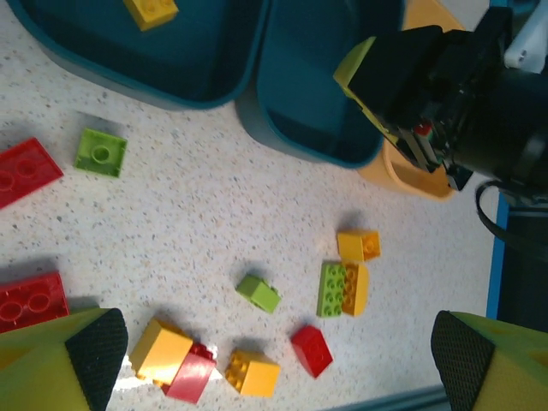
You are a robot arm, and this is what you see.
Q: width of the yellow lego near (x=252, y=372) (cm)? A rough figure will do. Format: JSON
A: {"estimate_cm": 5}
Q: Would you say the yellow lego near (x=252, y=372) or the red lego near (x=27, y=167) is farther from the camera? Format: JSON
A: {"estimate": "yellow lego"}
